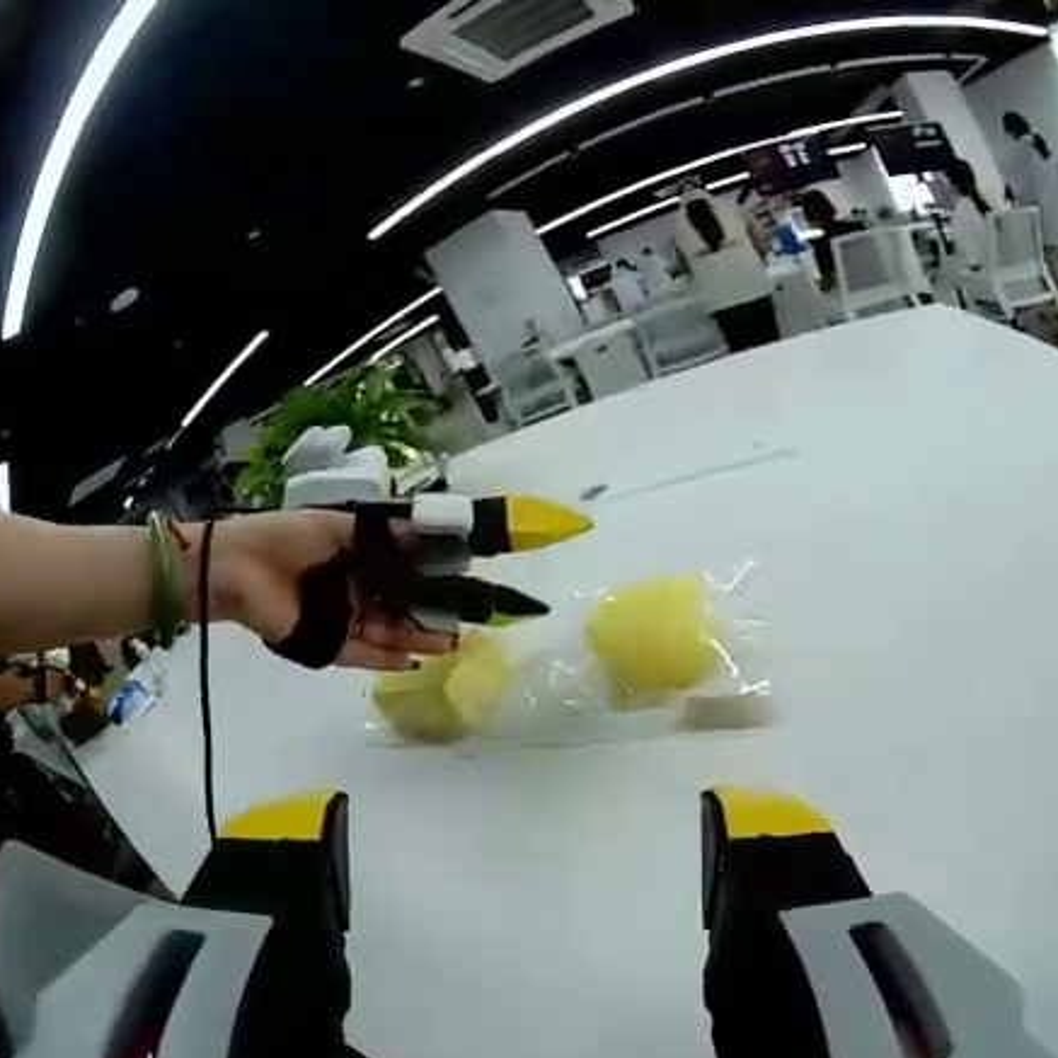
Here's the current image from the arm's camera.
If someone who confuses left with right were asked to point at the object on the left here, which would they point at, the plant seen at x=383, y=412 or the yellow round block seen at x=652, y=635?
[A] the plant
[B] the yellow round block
B
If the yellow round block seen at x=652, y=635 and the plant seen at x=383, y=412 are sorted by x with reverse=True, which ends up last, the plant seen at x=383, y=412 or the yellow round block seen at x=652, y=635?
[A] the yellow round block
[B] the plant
B
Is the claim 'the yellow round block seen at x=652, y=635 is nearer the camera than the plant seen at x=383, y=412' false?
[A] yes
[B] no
B
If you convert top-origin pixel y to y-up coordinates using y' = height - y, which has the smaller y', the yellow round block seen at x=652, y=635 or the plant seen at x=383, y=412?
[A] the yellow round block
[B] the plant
A
